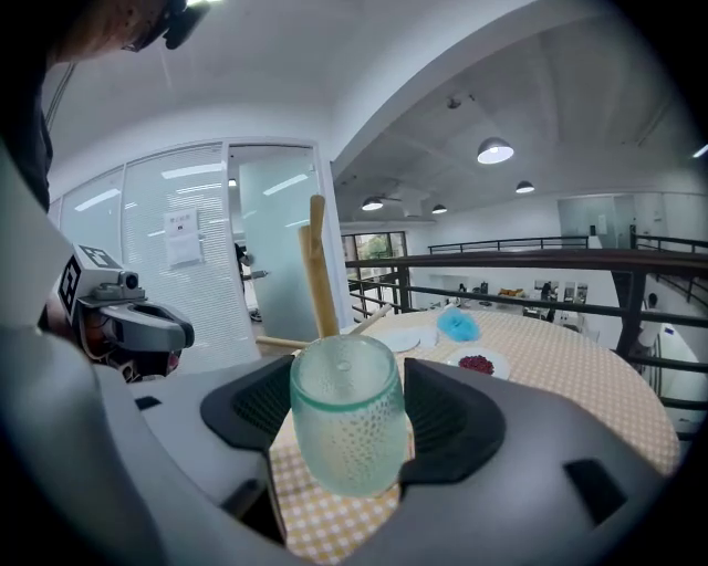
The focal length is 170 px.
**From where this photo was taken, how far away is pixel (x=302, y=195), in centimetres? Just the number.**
159.4

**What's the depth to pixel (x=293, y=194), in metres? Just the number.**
1.550

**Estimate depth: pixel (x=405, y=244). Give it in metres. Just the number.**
7.093

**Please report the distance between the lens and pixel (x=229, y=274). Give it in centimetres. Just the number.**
130.9

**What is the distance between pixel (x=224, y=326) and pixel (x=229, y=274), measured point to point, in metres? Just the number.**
0.486

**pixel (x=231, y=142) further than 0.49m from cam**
yes

